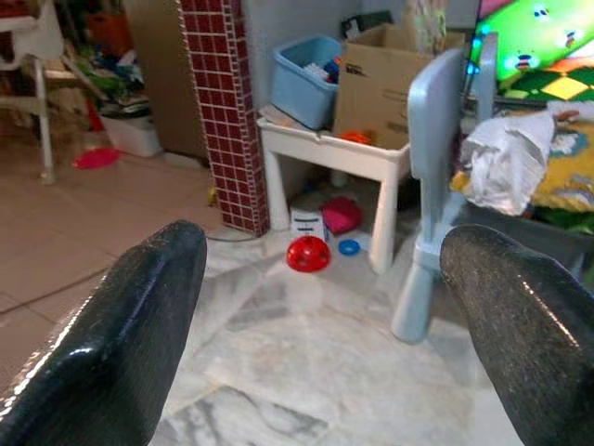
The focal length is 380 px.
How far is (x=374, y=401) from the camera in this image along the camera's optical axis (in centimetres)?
85.9

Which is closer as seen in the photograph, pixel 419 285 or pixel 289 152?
pixel 419 285

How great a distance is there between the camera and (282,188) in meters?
1.298

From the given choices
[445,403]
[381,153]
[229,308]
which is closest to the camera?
[445,403]

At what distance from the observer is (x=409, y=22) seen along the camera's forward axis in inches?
34.79

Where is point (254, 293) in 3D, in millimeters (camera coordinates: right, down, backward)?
(-127, 221, -1139)

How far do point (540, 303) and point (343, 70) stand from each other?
3.501 ft

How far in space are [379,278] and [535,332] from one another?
3.665ft

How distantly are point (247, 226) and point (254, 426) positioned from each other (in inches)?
26.82

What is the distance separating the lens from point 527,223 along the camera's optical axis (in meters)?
0.725

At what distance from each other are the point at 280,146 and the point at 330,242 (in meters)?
0.371

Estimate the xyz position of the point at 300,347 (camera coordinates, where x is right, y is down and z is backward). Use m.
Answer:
(0.008, 0.330, -0.980)

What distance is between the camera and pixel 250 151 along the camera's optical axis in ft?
3.928

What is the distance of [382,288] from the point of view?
1.117 metres

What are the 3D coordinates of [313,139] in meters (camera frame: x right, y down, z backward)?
(0.046, -0.228, -1.080)

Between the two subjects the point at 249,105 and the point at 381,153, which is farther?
the point at 249,105

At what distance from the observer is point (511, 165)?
71.7cm

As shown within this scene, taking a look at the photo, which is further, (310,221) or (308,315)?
(310,221)

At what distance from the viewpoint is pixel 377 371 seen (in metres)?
0.916

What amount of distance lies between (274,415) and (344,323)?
300mm

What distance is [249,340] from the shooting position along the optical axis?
1004mm

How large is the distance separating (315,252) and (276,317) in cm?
24.8

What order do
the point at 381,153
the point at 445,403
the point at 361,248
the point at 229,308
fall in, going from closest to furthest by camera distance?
1. the point at 445,403
2. the point at 381,153
3. the point at 229,308
4. the point at 361,248
